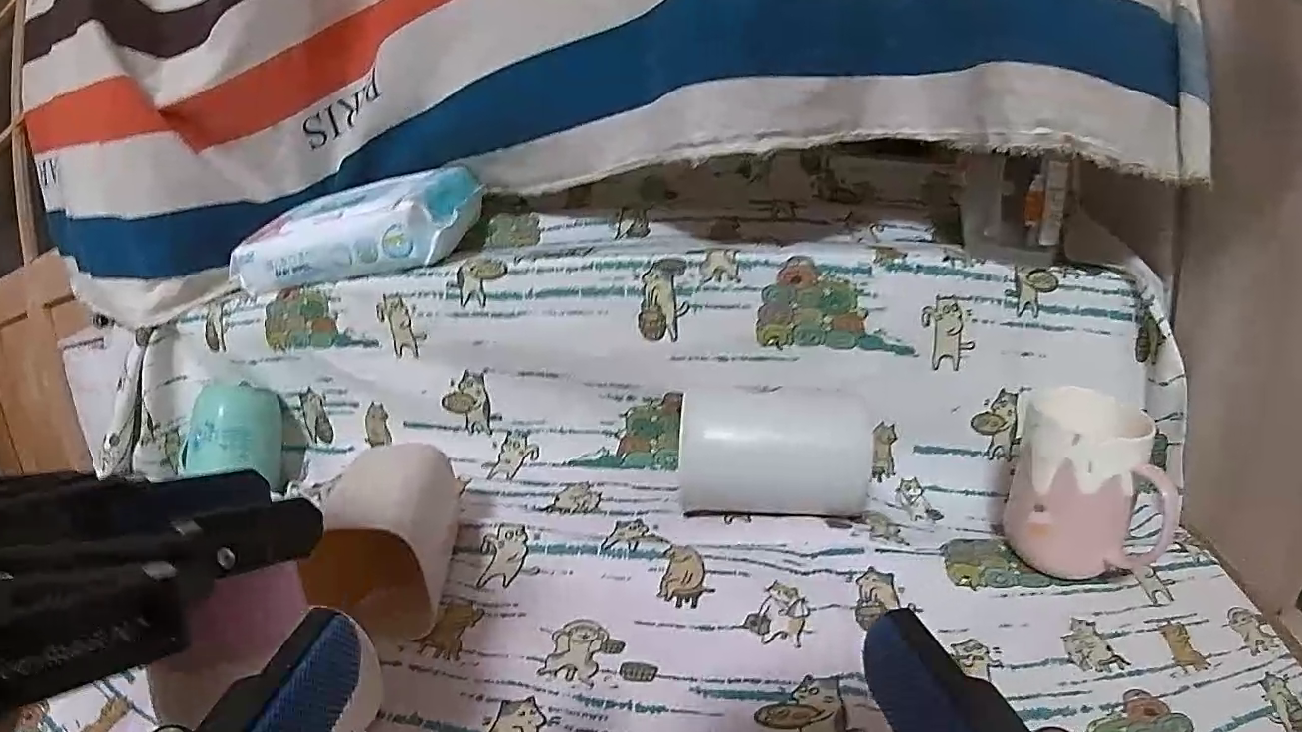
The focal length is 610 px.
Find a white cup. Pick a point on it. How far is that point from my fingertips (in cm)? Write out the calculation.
Where the fingertips would meet: at (620, 605), depth ~ 12.9 cm
White cup: at (754, 454), depth ~ 33.2 cm
Ahead = object depth - fingertip depth = 33.2 - 12.9 = 20.3 cm
Right of the fingertips ~ 7.6 cm
Down from the fingertips ~ -2.7 cm
Total distance = sqrt(ahead**2 + right**2 + down**2) = sqrt(20.3**2 + 7.6**2 + (-2.7)**2) = 21.8 cm
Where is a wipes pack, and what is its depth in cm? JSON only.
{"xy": [406, 221], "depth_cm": 40.1}
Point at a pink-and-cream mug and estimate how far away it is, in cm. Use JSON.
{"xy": [1086, 445], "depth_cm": 24.2}
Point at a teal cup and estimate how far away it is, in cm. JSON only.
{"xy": [235, 423], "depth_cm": 42.5}
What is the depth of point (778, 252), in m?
0.378
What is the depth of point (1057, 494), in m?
0.260
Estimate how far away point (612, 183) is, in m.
0.518
